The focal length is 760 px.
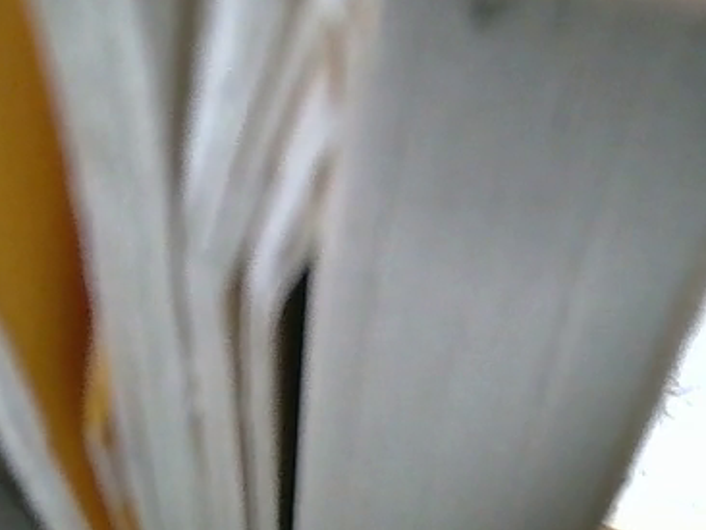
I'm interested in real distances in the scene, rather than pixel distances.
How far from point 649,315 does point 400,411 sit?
0.018 m

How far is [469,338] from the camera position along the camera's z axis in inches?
1.99

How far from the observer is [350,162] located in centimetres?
4.7

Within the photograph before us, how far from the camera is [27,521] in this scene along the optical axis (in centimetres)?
24.6

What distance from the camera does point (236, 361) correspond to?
0.174 feet

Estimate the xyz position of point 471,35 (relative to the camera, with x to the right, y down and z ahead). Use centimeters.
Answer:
(0.7, -1.4, 4.6)

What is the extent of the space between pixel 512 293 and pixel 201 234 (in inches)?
0.82

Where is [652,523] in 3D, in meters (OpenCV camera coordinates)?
(0.103, 0.089, 0.265)

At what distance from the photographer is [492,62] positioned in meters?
0.046

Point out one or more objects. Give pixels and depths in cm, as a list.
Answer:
- book (456, 243): 4.9 cm

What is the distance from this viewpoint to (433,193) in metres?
0.048

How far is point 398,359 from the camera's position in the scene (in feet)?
0.166

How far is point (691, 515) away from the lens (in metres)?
0.257
